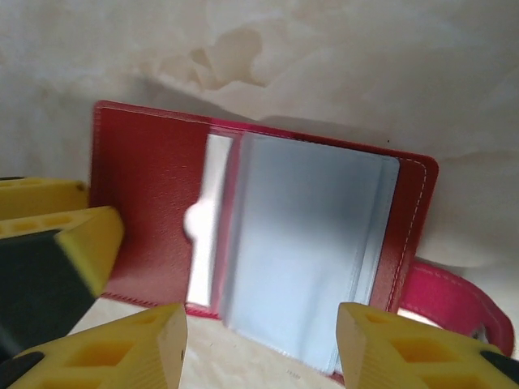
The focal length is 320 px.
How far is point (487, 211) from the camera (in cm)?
11.4
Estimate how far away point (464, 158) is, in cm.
11.5
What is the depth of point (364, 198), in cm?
12.3
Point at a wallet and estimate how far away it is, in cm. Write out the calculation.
Location: (260, 226)
Opposite edges: (280, 351), (320, 137)
Apparent size = √((320 − 280)² + (351 − 137)²) = 218 px
True size ≈ 9.8 cm
Distance = focal length × true size / apparent size = 320 × 9.8 / 218 = 14.4 cm
